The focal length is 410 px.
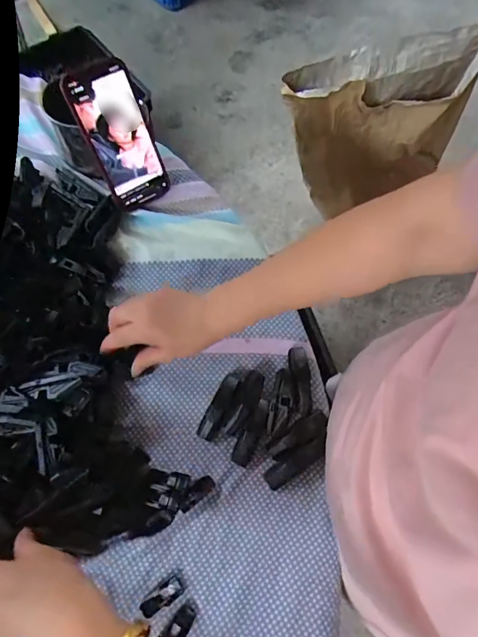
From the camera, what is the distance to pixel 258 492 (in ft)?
1.400

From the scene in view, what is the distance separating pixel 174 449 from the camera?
1.444 ft

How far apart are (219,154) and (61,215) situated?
123.8 cm

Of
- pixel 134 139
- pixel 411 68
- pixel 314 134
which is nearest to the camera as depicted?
pixel 134 139

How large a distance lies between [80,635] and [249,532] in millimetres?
177

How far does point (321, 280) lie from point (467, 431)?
194mm

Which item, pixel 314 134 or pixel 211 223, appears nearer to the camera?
pixel 211 223

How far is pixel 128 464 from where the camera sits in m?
0.423

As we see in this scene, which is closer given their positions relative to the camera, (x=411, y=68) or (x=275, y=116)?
(x=411, y=68)

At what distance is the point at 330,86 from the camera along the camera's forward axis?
1.011 m

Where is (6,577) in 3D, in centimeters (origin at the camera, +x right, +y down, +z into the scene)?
(-17.7, 19.8, 31.4)

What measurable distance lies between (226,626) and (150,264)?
0.392 m

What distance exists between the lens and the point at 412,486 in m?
0.235

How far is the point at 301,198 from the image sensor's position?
1635mm

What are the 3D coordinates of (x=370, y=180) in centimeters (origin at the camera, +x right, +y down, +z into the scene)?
(39.8, -42.0, 125.1)

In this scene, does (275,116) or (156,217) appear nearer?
(156,217)

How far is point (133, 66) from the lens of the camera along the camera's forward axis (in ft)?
6.888

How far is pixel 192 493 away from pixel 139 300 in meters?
0.206

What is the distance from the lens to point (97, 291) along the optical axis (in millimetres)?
480

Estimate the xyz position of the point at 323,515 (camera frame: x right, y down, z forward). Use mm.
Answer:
(87, 200, 420)

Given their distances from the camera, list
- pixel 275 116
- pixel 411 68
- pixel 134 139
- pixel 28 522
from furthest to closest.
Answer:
pixel 275 116 > pixel 411 68 > pixel 134 139 > pixel 28 522

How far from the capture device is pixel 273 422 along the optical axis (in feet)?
1.457

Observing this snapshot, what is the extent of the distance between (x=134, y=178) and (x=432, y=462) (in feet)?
1.534
